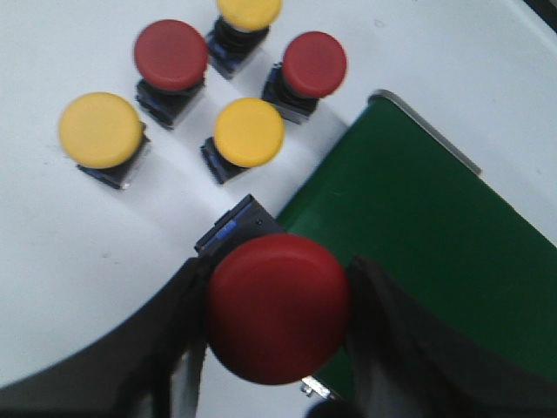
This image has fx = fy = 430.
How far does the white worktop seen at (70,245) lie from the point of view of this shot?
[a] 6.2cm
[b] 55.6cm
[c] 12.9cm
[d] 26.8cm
d
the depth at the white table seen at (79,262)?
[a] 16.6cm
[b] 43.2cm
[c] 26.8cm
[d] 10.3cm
c
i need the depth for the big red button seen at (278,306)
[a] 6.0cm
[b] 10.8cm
b
